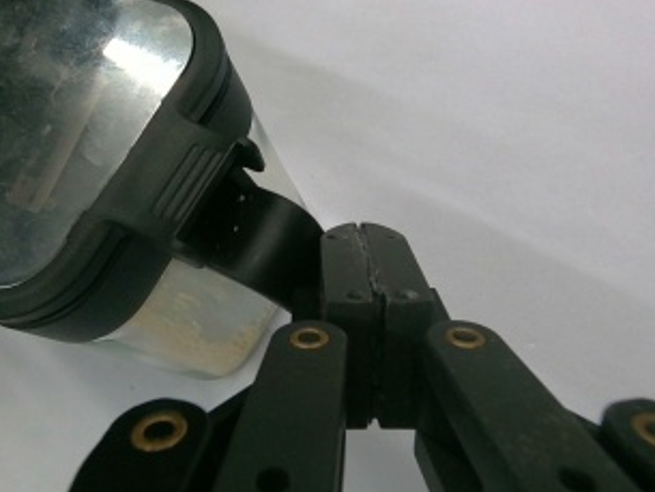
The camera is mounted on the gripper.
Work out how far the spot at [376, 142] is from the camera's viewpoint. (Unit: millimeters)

180 mm or so.

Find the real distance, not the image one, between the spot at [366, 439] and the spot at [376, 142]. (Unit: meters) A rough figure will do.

That's roughly 0.11 m.

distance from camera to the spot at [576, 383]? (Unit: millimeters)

It's roughly 129 mm from the lens.

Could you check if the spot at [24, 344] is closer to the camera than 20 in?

Yes

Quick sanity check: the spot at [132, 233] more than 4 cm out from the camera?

Yes

